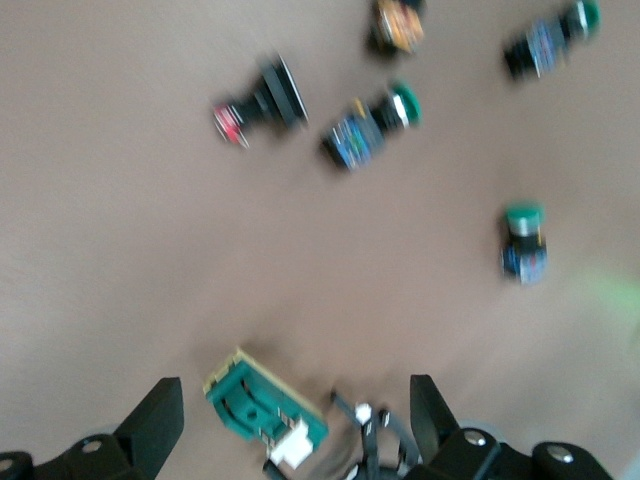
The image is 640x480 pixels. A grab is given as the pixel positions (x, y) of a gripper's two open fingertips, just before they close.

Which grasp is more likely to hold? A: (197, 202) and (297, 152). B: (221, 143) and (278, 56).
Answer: B

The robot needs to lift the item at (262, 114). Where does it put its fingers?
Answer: [[206, 101], [307, 123]]

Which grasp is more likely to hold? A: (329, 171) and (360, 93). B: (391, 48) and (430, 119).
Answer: A

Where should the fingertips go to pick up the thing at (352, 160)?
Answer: [[346, 94], [381, 152]]

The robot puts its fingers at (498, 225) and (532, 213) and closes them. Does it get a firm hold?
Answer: Yes

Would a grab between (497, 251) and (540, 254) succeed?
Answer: Yes

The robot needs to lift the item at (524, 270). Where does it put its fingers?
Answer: [[493, 249], [545, 233]]

